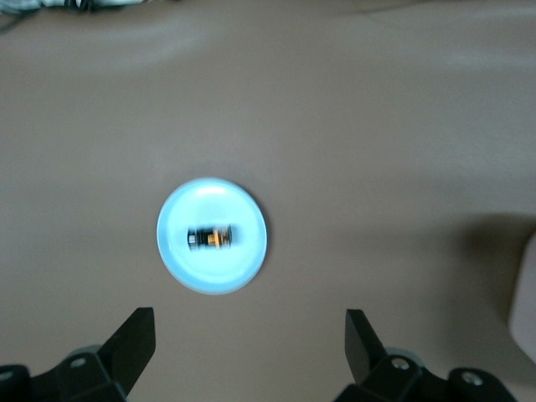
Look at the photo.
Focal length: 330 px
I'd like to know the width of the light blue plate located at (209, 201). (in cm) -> Best guess: 18.2cm.
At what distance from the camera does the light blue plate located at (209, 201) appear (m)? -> Looks like 0.525m.
